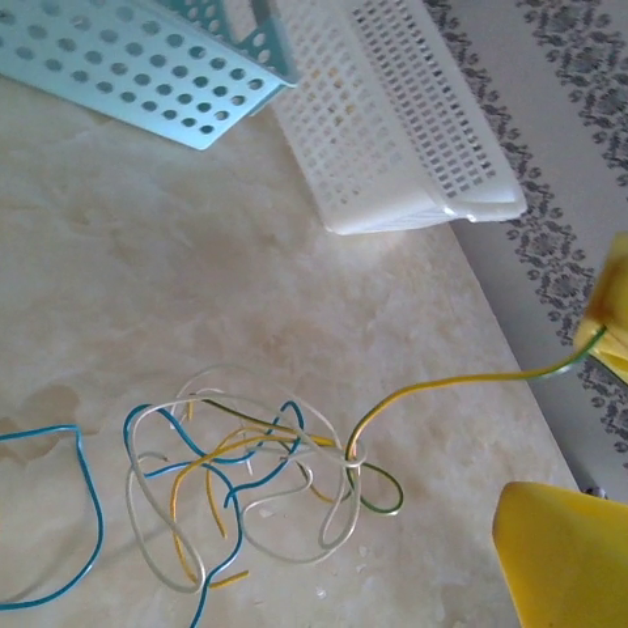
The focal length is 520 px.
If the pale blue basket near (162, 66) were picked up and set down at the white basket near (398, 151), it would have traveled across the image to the right.
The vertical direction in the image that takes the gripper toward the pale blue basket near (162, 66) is up.
